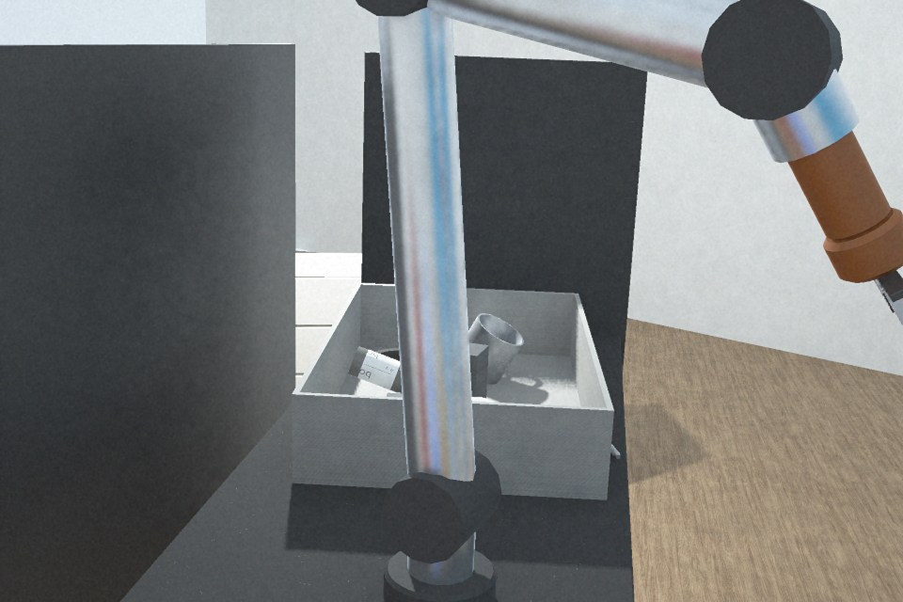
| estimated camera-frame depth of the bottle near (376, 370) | 1.46 metres |
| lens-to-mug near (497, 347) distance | 1.65 metres |
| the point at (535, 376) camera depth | 1.75 metres |
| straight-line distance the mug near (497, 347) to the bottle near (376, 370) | 0.26 metres |
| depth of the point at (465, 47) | 5.29 metres |
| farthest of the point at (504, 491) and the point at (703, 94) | the point at (703, 94) |
